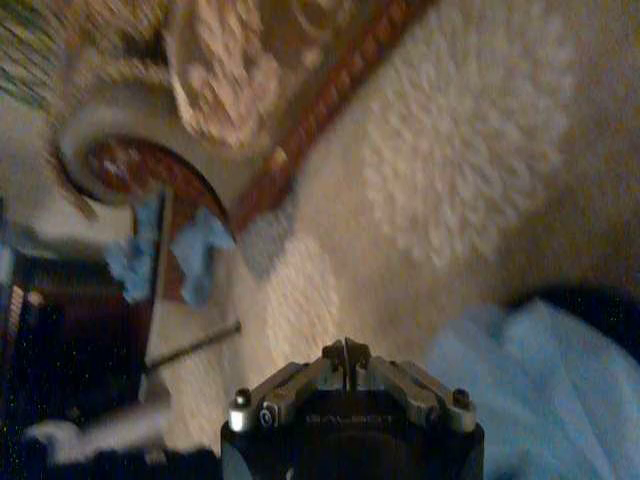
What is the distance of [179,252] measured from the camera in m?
1.320

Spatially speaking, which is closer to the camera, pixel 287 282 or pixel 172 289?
pixel 287 282

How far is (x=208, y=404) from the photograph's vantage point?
1305 mm

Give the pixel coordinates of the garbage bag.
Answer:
(540, 396)

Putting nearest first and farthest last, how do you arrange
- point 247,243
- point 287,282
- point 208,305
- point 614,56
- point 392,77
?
point 614,56 < point 392,77 < point 287,282 < point 247,243 < point 208,305

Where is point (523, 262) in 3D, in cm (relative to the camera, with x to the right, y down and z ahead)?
(34.8, 1.9, 56.2)

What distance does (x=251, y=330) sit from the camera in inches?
44.83

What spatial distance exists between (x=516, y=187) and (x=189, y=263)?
1.157 m

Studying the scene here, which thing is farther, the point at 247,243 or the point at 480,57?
the point at 247,243

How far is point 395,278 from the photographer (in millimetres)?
748

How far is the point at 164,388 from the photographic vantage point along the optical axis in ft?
5.530

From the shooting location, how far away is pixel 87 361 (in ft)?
5.888

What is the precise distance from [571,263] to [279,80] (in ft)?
1.792

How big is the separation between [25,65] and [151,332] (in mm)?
1143

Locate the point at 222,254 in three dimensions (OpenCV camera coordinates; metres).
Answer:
(-0.420, 0.021, 1.357)

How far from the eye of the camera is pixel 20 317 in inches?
63.04

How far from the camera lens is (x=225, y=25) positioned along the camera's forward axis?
0.539 metres

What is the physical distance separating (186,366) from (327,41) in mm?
1324
